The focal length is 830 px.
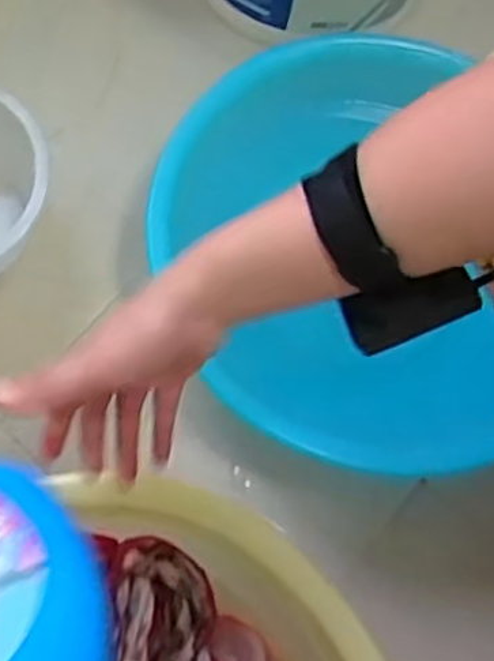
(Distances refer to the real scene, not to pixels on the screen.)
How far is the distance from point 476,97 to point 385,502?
475mm

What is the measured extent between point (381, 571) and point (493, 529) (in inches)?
4.69

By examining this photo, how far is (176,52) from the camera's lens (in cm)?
97.0

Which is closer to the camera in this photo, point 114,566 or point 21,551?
point 21,551

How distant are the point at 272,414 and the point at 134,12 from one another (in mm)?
530

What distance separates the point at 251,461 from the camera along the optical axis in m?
0.787

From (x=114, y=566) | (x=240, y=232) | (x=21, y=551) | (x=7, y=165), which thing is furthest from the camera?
(x=7, y=165)

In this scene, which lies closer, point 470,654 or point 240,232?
point 240,232

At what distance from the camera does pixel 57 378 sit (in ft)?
1.461

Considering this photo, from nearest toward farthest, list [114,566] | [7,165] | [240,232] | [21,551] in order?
1. [21,551]
2. [240,232]
3. [114,566]
4. [7,165]

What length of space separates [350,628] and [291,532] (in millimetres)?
205

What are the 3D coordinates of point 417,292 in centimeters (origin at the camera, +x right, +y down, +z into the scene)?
(8.6, -2.2, 44.7)

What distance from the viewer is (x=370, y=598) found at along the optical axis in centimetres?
79.2

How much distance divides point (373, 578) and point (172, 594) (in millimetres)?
219

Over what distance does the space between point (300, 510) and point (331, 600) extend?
0.196m

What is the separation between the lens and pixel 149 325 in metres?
0.441

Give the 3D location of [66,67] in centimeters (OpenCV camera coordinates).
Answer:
(-21.4, -31.2, 94.2)

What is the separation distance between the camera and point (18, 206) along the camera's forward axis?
0.794 meters

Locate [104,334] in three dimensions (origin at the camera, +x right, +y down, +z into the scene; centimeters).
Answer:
(-7.6, 0.1, 44.3)

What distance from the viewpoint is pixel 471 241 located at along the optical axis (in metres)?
0.414

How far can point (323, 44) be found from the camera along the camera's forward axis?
0.737 metres

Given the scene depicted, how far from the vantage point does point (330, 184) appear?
412mm
